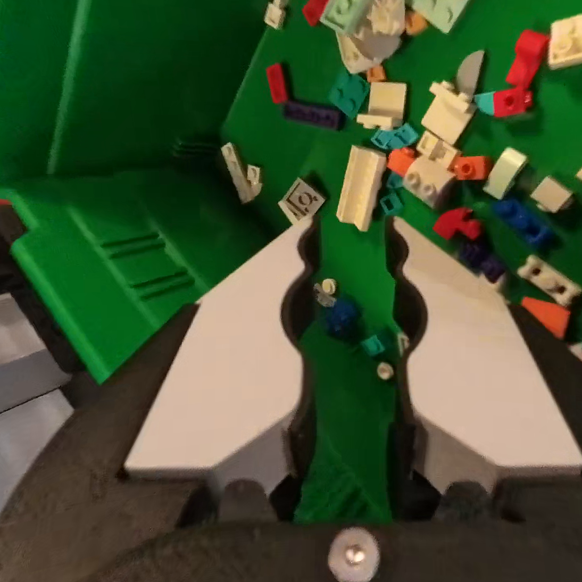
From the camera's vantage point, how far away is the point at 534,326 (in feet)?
0.271

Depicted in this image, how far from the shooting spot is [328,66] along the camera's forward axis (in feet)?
0.583

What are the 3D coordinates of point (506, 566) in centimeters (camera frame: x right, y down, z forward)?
(2.5, 3.1, 4.8)

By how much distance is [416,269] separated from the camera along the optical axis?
102 millimetres

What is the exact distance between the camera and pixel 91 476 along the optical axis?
69 mm

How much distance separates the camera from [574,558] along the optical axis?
4.7 cm

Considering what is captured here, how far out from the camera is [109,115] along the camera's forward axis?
7.57 inches

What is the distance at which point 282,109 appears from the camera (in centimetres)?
20.2

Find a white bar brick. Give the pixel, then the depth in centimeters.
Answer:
(361, 195), 17.8 centimeters

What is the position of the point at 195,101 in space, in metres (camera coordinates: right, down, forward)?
(-0.042, -0.092, 0.208)

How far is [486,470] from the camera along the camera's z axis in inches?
2.42
